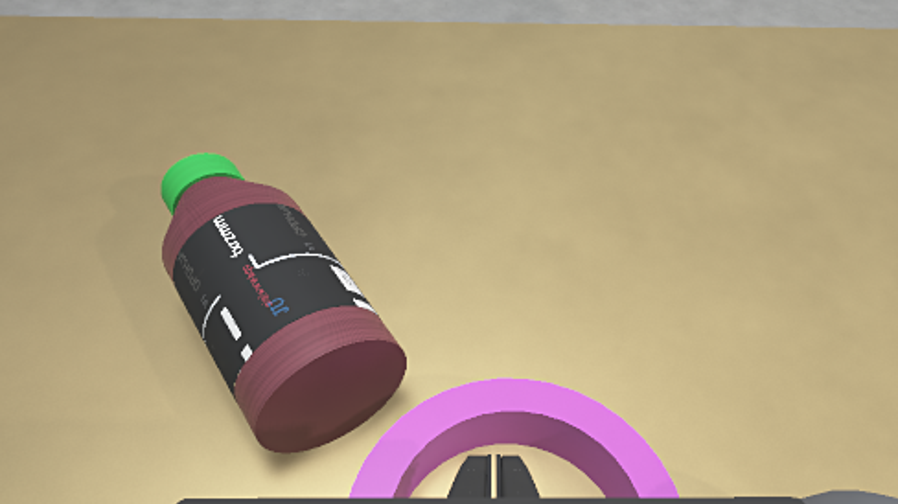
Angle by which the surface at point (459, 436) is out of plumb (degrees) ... 0
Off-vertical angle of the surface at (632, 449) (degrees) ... 90
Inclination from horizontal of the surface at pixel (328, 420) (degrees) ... 90
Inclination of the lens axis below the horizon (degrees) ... 48
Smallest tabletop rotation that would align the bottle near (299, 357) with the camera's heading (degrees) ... 34
